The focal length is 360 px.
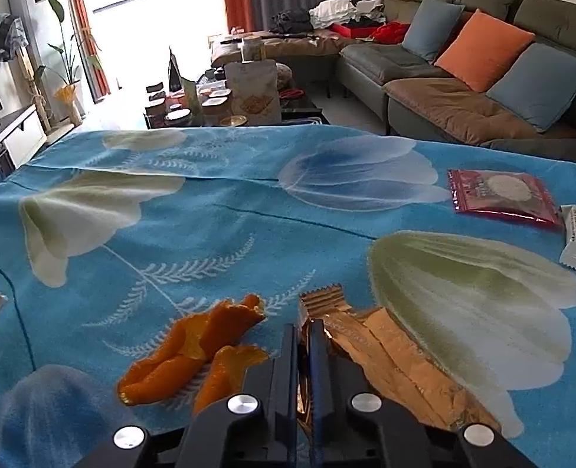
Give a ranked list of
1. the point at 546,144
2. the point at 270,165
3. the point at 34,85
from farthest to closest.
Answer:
1. the point at 34,85
2. the point at 546,144
3. the point at 270,165

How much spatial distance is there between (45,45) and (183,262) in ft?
12.154

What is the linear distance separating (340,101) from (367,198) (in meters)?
2.156

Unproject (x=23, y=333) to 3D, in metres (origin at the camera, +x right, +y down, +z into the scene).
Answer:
(-0.168, 0.061, 0.178)

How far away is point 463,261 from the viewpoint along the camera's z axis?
0.193 meters

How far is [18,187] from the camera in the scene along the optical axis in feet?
1.065

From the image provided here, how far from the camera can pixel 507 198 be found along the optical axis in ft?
0.743

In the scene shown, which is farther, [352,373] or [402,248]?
[402,248]

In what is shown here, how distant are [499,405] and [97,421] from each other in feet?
0.604

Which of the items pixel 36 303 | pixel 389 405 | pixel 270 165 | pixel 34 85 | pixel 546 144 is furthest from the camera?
pixel 34 85

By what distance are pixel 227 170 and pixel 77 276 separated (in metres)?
0.145

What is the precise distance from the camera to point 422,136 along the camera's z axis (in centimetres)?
132.5

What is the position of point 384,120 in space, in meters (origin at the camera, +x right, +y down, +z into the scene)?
(0.482, -0.573, 1.716)

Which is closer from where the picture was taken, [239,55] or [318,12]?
[239,55]

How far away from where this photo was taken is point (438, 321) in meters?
0.165

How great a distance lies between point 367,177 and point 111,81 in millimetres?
4172

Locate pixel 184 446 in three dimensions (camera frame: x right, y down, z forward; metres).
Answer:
(-0.022, 0.044, 0.064)

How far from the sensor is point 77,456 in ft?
0.400

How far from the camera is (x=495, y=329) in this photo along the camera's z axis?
0.511 feet

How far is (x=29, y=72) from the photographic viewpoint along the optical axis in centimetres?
246.1

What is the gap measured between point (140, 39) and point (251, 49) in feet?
8.831

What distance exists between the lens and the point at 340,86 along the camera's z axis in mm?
2332

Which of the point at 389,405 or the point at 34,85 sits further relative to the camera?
the point at 34,85
